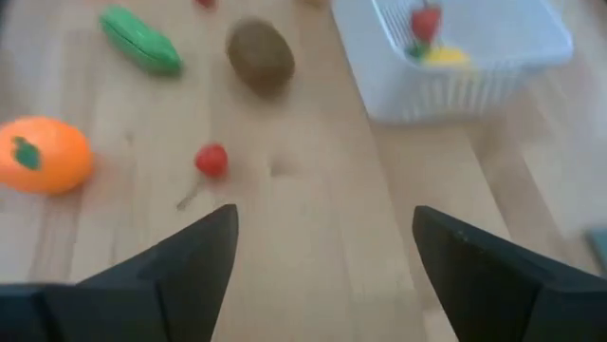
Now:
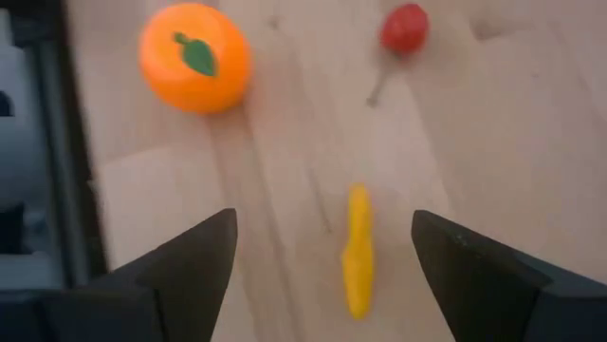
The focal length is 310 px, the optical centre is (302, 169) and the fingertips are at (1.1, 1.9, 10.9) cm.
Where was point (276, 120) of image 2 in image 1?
[102, 208]
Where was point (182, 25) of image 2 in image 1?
[25, 132]
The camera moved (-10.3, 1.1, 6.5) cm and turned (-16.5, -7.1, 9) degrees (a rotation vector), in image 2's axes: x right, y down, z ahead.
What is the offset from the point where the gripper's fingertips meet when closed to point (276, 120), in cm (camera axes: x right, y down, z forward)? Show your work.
Match in image 1: (102, 208)
Lens distortion: small
Without the rotation = (102, 208) rotated by (16.5, 7.1, -9) degrees = (155, 145)
Parallax in x = 155 - 276 = -121 px
Pixels from centre = 155 - 302 = -147 px
Depth = (focal length · move right - pixels from centre · move ahead) / parallax = (310 · (-10.3) - (-147) · 6.5) / (-121) = (-3193 - (-955.5)) / (-121) = -2237.5 / (-121) = 18.5 cm
Right of the camera = (x - centre x) · depth / focal length = (276 - 302) · 18.5 / 310 = -1.6 cm
Down from the camera = (y - centre y) · depth / focal length = (120 - 169) · 18.5 / 310 = -2.9 cm
Offset = (right, down, depth) - fingertips = (-1.6, -2.9, 18.5) - (1.1, 1.9, 10.9) = (-2.7, -4.8, 7.6) cm
Between the fingers? no
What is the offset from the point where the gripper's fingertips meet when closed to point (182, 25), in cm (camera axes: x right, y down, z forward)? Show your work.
Match in image 1: (25, 132)
Lens distortion: small
Without the rotation = (25, 132) rotated by (16.5, 7.1, -9) degrees = (66, 85)
Parallax in x = 66 - 182 = -116 px
Pixels from centre = 66 - 302 = -236 px
Depth = (focal length · move right - pixels from centre · move ahead) / parallax = (310 · (-10.3) - (-236) · 6.5) / (-116) = (-3193 - (-1534)) / (-116) = -1659 / (-116) = 14.3 cm
Right of the camera = (x - centre x) · depth / focal length = (182 - 302) · 14.3 / 310 = -5.5 cm
Down from the camera = (y - centre y) · depth / focal length = (25 - 169) · 14.3 / 310 = -6.6 cm
Offset = (right, down, depth) - fingertips = (-5.5, -6.6, 14.3) - (1.1, 1.9, 10.9) = (-6.6, -8.5, 3.4) cm
Between the fingers? no
